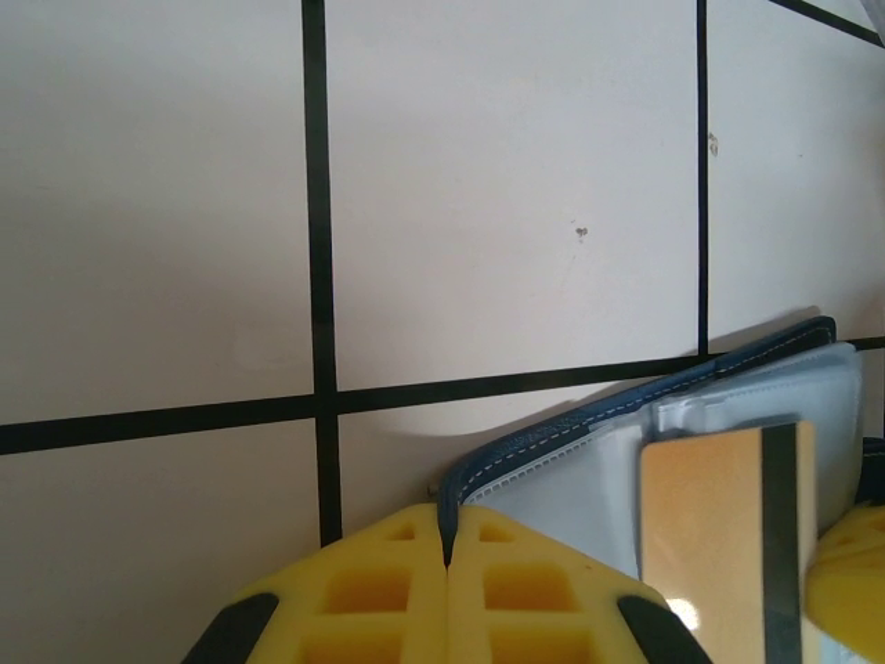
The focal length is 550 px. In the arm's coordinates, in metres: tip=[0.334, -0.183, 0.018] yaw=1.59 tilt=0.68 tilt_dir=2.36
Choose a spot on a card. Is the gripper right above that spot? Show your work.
Card: pixel (705, 526)
Going straight down, the gripper lands at: (420, 517)
Offset right in the image ≈ 0.069 m
Offset up in the image ≈ -0.010 m
Image right, in the arm's axes = (cos(yaw), sin(yaw)) = (cos(1.59), sin(1.59)) = (-0.019, 1.000)
Image up, in the arm's axes = (-sin(yaw), cos(yaw)) = (-1.000, -0.019)
Move = offset right × image right + offset up × image up = 0.069 × (-0.019, 1.000) + (-0.010) × (-1.000, -0.019) = (0.009, 0.069) m
Goal = tip + move = (0.334, -0.183) + (0.009, 0.069) = (0.343, -0.114) m
Length of the move = √(0.009² + 0.069²) = 0.070 m
Lined up (within 0.02 m)? 0.070 ≥ 0.02, so no
